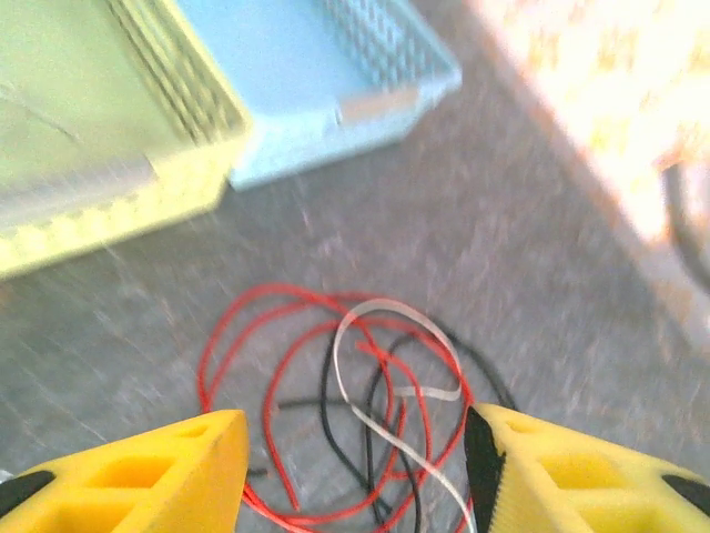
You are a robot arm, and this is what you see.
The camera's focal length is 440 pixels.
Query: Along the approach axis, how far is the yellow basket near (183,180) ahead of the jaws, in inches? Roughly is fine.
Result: Approx. 7 inches.
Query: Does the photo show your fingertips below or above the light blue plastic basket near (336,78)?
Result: The fingertips appear below the light blue plastic basket near (336,78) in the photo.
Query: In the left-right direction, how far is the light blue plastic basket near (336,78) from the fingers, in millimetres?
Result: About 20 millimetres to the left, I think.
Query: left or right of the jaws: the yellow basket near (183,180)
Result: For the yellow basket near (183,180), it's left.
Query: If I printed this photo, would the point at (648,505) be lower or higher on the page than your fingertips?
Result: In the photo, the point at (648,505) appears lower than the fingertips.
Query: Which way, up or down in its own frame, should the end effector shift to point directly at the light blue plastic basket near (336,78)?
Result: You'd move up.
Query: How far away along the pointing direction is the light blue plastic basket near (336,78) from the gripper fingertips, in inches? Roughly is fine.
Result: That'd be 15 inches.
